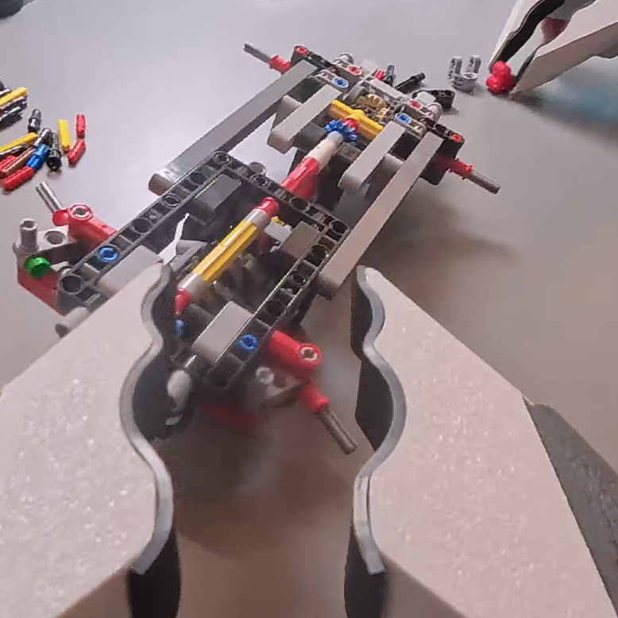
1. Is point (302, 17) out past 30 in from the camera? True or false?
false
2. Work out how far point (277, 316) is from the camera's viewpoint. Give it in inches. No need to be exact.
7 in
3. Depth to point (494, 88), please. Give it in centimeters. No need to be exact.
39 cm
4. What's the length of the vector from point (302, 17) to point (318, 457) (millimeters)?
332 mm
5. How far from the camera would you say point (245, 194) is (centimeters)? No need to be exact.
21 cm
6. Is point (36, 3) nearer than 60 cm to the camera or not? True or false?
true
